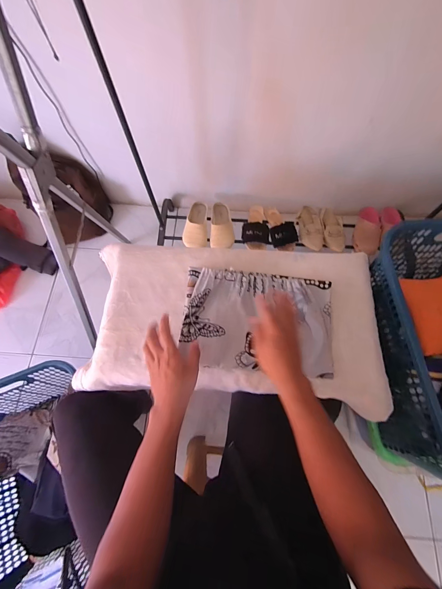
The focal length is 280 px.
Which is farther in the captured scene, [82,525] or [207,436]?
[207,436]

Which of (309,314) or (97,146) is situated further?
(97,146)

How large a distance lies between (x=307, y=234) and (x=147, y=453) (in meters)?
1.019

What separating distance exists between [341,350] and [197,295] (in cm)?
33.3

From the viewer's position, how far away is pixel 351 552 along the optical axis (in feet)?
1.124

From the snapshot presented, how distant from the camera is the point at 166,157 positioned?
1.091 m

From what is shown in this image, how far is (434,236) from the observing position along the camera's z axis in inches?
26.73

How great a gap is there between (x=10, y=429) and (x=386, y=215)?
5.440 feet

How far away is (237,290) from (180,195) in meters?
0.912

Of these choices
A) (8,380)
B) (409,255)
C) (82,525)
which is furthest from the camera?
(8,380)

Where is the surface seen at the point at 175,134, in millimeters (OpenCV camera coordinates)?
(-169, -593, 1029)

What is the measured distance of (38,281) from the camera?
1.314 metres

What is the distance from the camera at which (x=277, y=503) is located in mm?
463

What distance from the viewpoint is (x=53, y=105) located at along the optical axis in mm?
957

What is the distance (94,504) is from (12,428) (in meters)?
0.618

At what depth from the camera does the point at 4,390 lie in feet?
2.885

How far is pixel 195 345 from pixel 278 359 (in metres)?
0.157

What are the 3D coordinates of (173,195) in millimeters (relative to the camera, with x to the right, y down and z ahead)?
(-230, -475, 1327)

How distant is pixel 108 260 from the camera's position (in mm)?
746

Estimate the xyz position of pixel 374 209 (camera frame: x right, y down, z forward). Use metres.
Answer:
(0.668, -0.369, 1.203)

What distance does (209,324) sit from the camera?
598mm

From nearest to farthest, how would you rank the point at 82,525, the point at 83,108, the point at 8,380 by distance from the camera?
the point at 82,525 → the point at 8,380 → the point at 83,108
